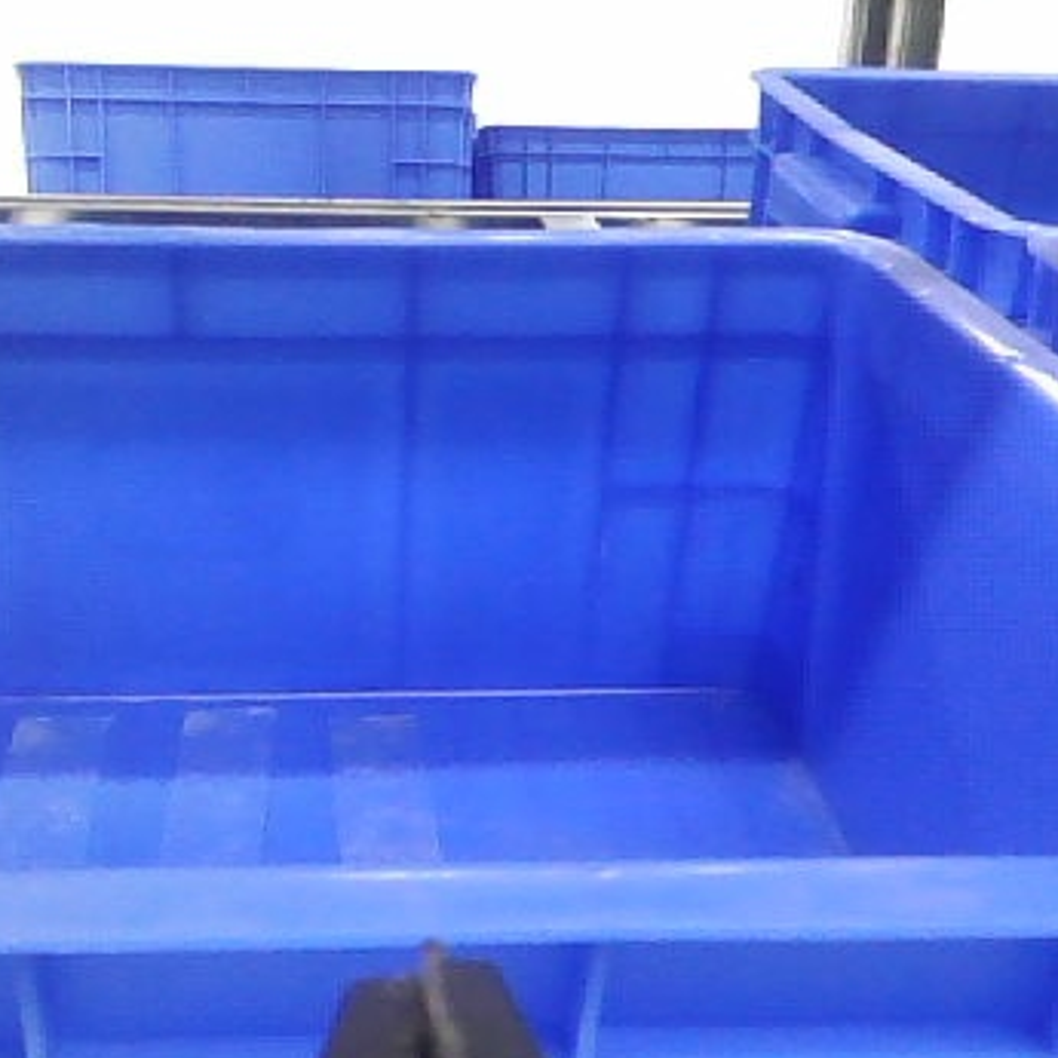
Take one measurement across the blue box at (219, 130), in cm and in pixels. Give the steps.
True size ~ 43.4 cm
Edges: (25, 128), (469, 134)
Size in the image = sqrt((469 - 25)**2 + (134 - 128)**2) = 444 px
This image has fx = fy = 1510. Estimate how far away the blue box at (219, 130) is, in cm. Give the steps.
Depth = focal length * true size / size in the image = 1510 * 43.4 / 444 = 147.6 cm
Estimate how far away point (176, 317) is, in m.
0.455
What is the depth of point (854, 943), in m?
0.191
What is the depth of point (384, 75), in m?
1.477
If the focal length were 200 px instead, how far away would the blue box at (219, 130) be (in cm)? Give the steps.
Depth = focal length * true size / size in the image = 200 * 43.4 / 444 = 19.5 cm
